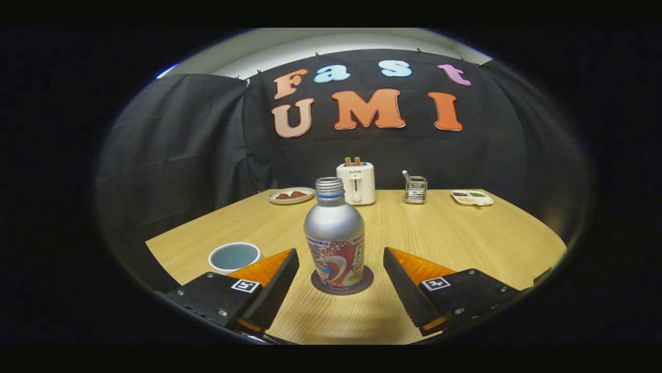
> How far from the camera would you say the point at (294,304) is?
180 mm or so.
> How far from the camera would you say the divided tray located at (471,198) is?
498 mm or so.
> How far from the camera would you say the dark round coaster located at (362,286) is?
216 mm or so.
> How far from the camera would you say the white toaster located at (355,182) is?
625 mm or so.
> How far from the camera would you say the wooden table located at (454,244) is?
282 mm or so.
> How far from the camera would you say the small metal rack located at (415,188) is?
581 mm or so.
